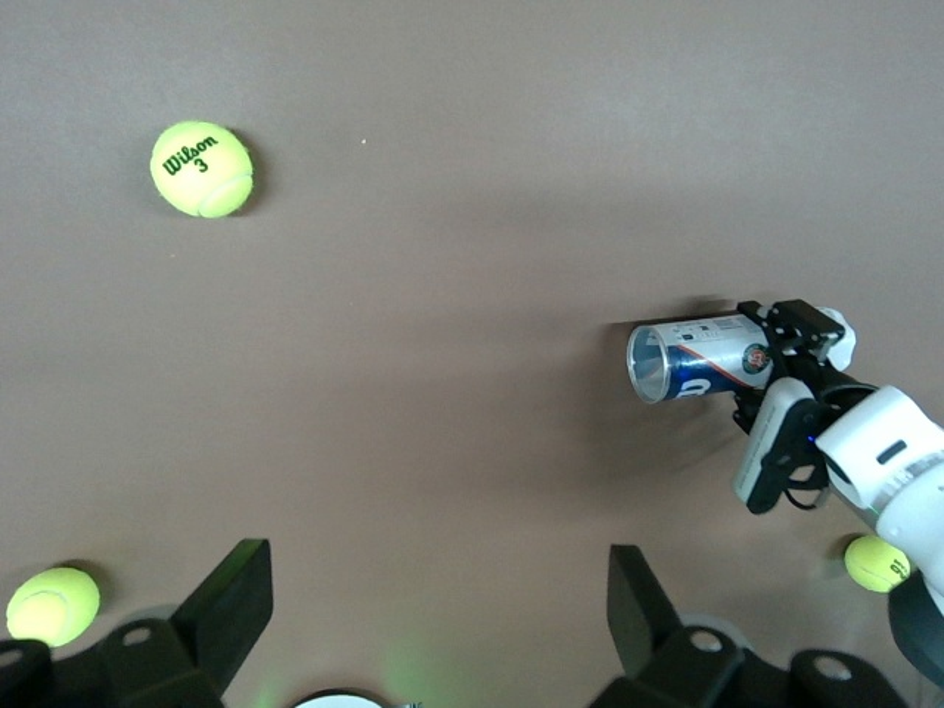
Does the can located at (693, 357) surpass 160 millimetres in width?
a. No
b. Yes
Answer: a. No
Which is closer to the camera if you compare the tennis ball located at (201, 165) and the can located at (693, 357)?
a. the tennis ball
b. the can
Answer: a. the tennis ball
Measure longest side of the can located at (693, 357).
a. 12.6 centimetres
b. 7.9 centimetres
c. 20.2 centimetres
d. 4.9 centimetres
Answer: a. 12.6 centimetres
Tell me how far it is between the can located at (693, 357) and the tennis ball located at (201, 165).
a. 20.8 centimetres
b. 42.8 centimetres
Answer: b. 42.8 centimetres
